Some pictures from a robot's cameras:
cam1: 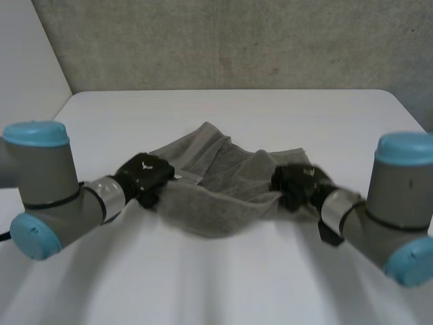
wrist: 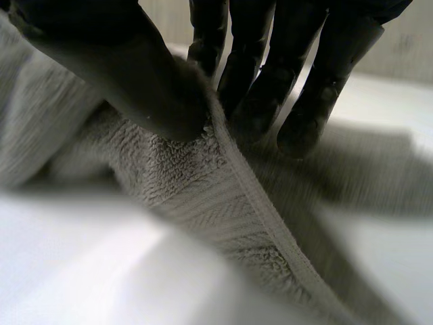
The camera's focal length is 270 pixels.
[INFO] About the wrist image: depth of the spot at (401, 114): 15.3 inches
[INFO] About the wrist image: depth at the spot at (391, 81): 21.3 inches
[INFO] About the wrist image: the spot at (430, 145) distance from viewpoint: 12.7 inches
